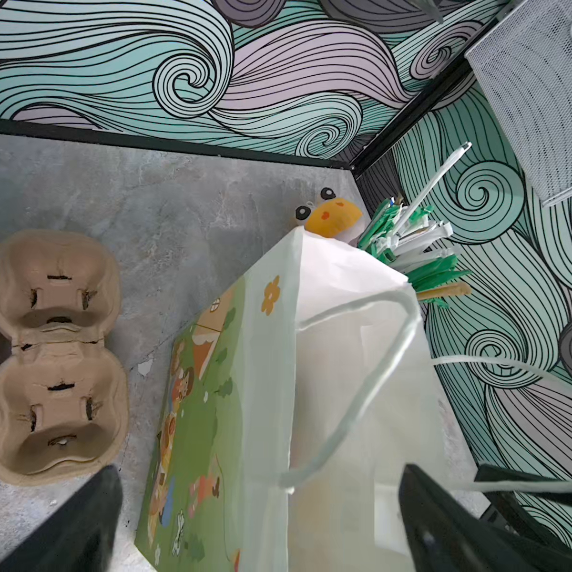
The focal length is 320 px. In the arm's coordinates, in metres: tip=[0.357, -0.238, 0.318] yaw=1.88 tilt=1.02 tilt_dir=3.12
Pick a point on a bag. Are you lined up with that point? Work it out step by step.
Bag: at (225, 495)
Spot straight below the gripper: (120, 472)
Gap right in the picture ≈ 0.037 m
Gap up in the picture ≈ -0.011 m
Picture right, in the arm's axes = (cos(yaw), sin(yaw)) = (cos(1.88), sin(1.88)) = (-0.304, 0.953)
Picture up, in the arm's axes = (-sin(yaw), cos(yaw)) = (-0.953, -0.304)
Move = gap right × picture right + gap up × picture up = 0.037 × (-0.304, 0.953) + (-0.011) × (-0.953, -0.304) = (-0.001, 0.039) m
New position = tip + move = (0.357, -0.238) + (-0.001, 0.039) = (0.356, -0.199) m
Distance to move = √((-0.001)² + 0.039²) = 0.039 m
Lined up (within 0.02 m)? 0.039 ≥ 0.02, so no
